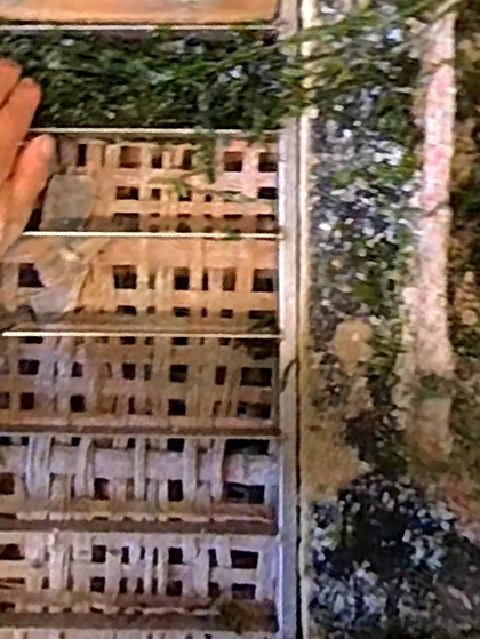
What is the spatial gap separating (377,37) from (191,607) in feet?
1.251

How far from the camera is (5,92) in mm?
373

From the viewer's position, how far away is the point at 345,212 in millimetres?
398

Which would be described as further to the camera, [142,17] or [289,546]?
[289,546]

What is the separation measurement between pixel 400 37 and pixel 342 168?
0.083 m

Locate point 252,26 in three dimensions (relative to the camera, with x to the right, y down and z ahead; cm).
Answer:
(0.7, -17.9, 39.1)

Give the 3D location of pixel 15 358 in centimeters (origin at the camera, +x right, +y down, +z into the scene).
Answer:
(-15.0, 2.5, 42.7)

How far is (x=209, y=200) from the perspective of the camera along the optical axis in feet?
1.404

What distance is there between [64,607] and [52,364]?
164 millimetres

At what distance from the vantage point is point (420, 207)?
0.398 metres

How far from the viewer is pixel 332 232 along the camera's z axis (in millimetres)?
399

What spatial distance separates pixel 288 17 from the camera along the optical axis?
1.278 feet

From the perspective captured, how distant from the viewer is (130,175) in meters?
0.421

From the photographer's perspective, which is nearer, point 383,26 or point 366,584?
point 383,26

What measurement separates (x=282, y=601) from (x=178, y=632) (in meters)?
0.079

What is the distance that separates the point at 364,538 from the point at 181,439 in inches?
5.02

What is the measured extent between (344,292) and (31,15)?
0.254 meters

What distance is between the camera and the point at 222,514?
45.0 cm

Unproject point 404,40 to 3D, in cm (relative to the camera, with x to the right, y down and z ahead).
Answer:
(9.6, -16.5, 38.7)

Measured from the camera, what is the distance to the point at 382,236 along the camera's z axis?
0.401m
